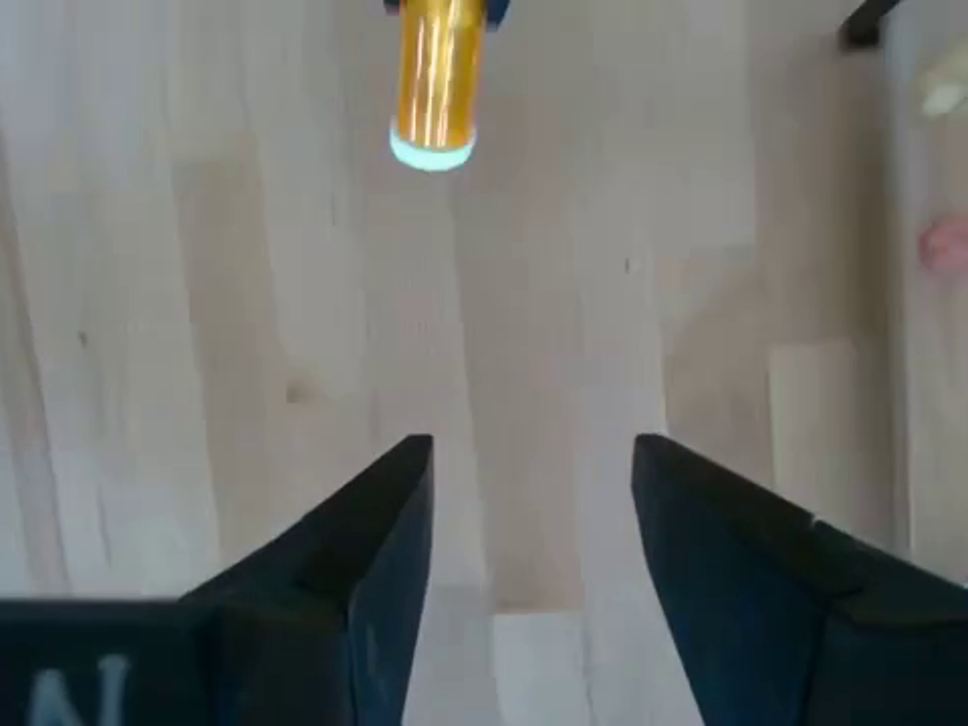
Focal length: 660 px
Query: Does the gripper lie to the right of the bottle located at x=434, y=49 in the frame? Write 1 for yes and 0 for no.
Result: 1
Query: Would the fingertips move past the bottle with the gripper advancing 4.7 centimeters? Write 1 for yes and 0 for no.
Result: 0
